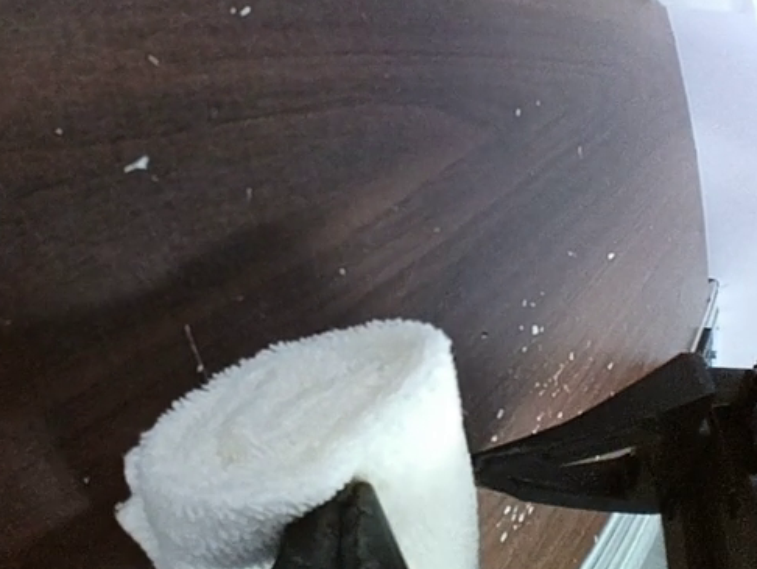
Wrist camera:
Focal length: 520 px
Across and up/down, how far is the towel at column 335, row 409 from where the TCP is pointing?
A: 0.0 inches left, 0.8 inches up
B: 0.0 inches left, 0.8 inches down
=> A
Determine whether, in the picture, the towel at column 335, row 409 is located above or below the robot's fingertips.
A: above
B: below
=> A
